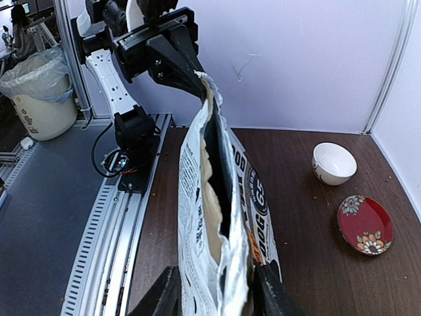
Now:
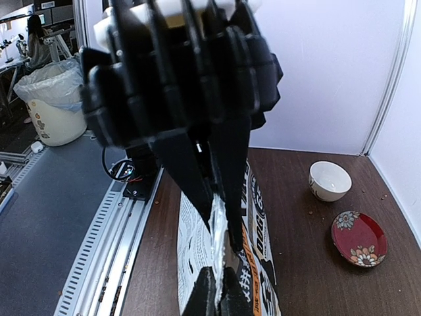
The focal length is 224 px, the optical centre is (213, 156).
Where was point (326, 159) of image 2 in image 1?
[329, 140]
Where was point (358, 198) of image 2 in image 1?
[363, 180]
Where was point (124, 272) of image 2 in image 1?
[125, 272]
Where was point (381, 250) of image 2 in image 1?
[388, 236]
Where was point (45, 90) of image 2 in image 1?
[28, 84]
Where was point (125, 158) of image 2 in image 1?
[118, 148]
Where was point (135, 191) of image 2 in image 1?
[130, 184]
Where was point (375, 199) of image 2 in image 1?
[379, 181]
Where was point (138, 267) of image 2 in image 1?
[139, 266]
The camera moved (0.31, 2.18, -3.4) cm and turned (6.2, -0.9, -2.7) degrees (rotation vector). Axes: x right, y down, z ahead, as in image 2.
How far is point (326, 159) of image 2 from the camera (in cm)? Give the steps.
In image 1: (329, 140)
Lens distortion: too large to triangulate
Depth ≈ 66.9 cm
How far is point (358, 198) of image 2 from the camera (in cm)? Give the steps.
In image 1: (363, 180)
Lens distortion: too large to triangulate
Depth ≈ 53.1 cm
